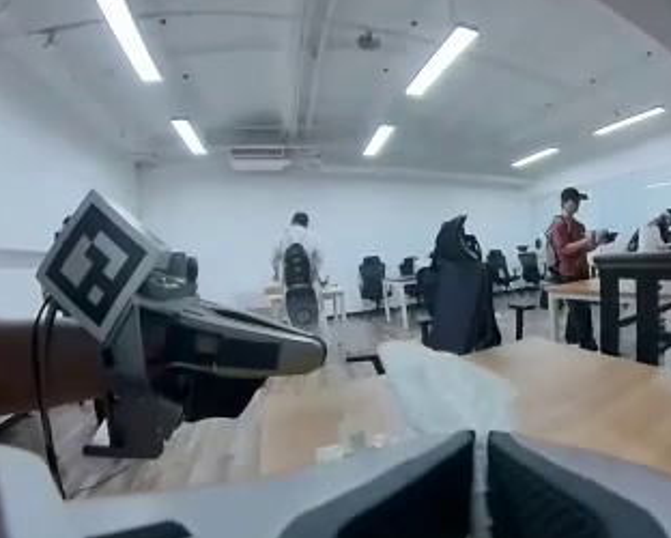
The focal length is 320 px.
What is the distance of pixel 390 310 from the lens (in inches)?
217.58

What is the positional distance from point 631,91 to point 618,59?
946 millimetres

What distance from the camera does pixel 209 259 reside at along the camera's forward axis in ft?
18.31

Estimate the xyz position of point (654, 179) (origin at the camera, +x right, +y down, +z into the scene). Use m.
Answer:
(4.681, -1.503, 3.225)

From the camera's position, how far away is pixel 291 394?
2.606 feet

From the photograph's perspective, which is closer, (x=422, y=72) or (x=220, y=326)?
(x=220, y=326)

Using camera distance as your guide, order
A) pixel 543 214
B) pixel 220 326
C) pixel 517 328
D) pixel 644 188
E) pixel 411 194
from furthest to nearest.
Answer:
1. pixel 411 194
2. pixel 543 214
3. pixel 644 188
4. pixel 517 328
5. pixel 220 326

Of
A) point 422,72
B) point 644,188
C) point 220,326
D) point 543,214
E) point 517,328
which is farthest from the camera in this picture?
point 543,214

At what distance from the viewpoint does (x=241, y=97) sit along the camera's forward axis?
15.056 feet

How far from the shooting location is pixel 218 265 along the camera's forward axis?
18.327 feet

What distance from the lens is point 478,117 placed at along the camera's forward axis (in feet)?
15.97

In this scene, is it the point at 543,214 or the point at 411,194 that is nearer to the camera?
the point at 543,214

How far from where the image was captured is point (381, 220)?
223.21 inches

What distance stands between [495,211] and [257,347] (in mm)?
5721

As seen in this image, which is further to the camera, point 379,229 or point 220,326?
point 379,229

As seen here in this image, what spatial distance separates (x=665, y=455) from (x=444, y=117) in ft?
18.74

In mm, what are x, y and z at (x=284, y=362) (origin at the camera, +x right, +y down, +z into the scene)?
(-37, 64, 238)

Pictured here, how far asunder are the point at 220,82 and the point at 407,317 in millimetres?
4238

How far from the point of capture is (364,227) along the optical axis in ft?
18.58

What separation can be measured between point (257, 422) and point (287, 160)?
4.16 metres

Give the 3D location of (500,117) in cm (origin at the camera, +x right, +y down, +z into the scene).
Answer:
(259.3, -267.8, 476.7)

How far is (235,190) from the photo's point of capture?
18.641 feet

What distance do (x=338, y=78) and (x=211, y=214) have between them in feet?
9.50
